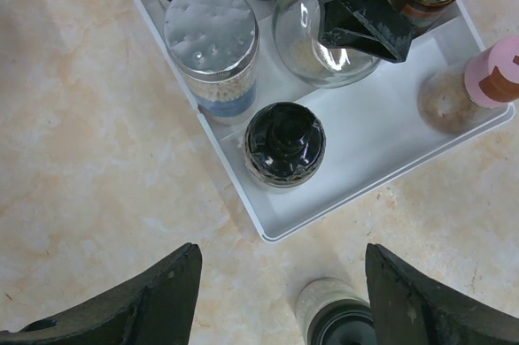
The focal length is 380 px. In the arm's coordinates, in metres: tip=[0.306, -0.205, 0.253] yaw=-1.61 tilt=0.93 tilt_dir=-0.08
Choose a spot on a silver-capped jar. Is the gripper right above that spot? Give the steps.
Silver-capped jar: at (211, 34)
Where the gripper would land: (269, 238)
Offset right in the picture ≈ -0.039 m
Offset up in the picture ≈ 0.125 m
Picture right, in the arm's axes = (cos(yaw), sin(yaw)) = (cos(-1.61), sin(-1.61)) = (-0.039, -0.999)
Picture up, in the arm's axes = (-sin(yaw), cos(yaw)) = (0.999, -0.039)
Move = offset right * picture right + offset up * picture up = -0.039 * (-0.039, -0.999) + 0.125 * (0.999, -0.039) = (0.126, 0.034) m
Goal = tip + move = (0.306, -0.205) + (0.126, 0.034) = (0.432, -0.171) m
Length of the move = sqrt(0.126^2 + 0.034^2) = 0.131 m
Lined up (within 0.02 m)? 0.131 >= 0.02, so no
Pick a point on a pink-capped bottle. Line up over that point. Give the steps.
Pink-capped bottle: at (475, 88)
Where the gripper would land: (269, 238)
Offset right in the picture ≈ 0.162 m
Offset up in the picture ≈ 0.122 m
Picture right, in the arm's axes = (cos(yaw), sin(yaw)) = (cos(-1.61), sin(-1.61)) = (-0.039, -0.999)
Picture up, in the arm's axes = (-sin(yaw), cos(yaw)) = (0.999, -0.039)
Move = offset right * picture right + offset up * picture up = 0.162 * (-0.039, -0.999) + 0.122 * (0.999, -0.039) = (0.116, -0.167) m
Goal = tip + move = (0.306, -0.205) + (0.116, -0.167) = (0.422, -0.372) m
Length of the move = sqrt(0.116^2 + (-0.167)^2) = 0.203 m
Lined up before moving (within 0.02 m)? 0.203 >= 0.02, so no
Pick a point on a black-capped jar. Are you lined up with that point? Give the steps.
Black-capped jar: at (284, 136)
Where the gripper would land: (269, 238)
Offset right in the picture ≈ 0.007 m
Offset up in the picture ≈ 0.071 m
Picture right, in the arm's axes = (cos(yaw), sin(yaw)) = (cos(-1.61), sin(-1.61)) = (-0.039, -0.999)
Picture up, in the arm's axes = (-sin(yaw), cos(yaw)) = (0.999, -0.039)
Move = offset right * picture right + offset up * picture up = 0.007 * (-0.039, -0.999) + 0.071 * (0.999, -0.039) = (0.071, -0.010) m
Goal = tip + move = (0.306, -0.205) + (0.071, -0.010) = (0.377, -0.215) m
Length of the move = sqrt(0.071^2 + (-0.010)^2) = 0.072 m
Lined up (within 0.02 m)? 0.072 >= 0.02, so no
